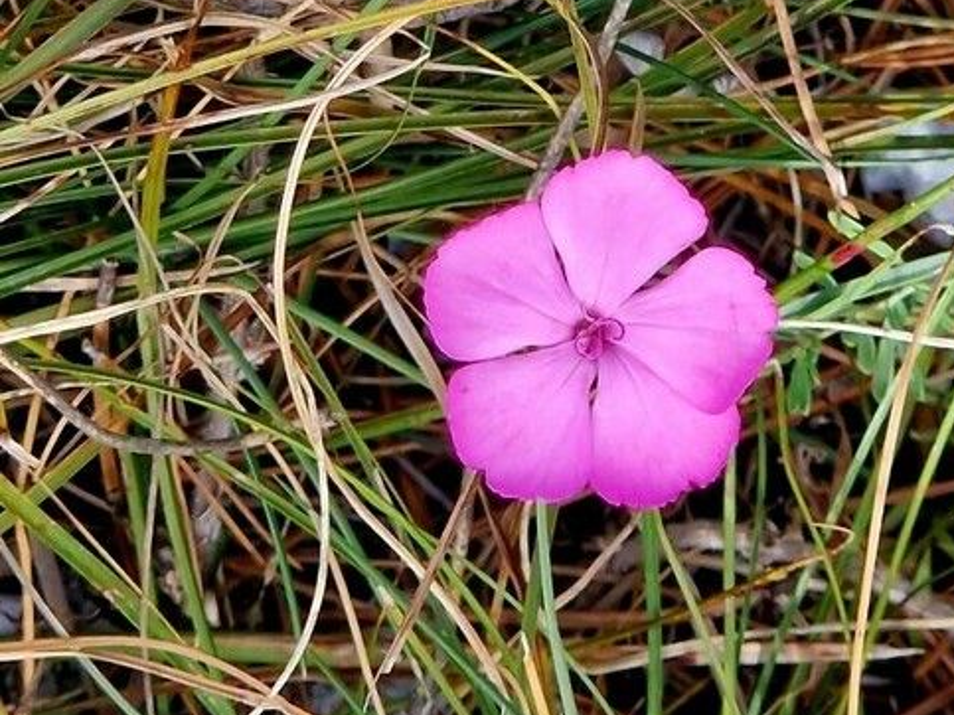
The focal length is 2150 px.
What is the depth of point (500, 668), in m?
0.170
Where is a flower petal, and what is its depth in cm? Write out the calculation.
Location: (652, 437)
Edges: (597, 386), (706, 484)
Size in the image = √((706 - 597)² + (484 - 386)²) = 147 px
Real size ≈ 1.1 cm
Distance = focal length × real size / size in the image = 2150 × 1.1 / 147 = 16.1 cm
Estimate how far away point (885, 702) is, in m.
0.196
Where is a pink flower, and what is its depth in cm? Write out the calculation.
Location: (595, 338)
Edges: (599, 157), (607, 500)
Size in the image = √((607 - 599)² + (500 - 157)²) = 343 px
Real size ≈ 2.5 cm
Distance = focal length × real size / size in the image = 2150 × 2.5 / 343 = 15.7 cm
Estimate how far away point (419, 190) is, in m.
0.170
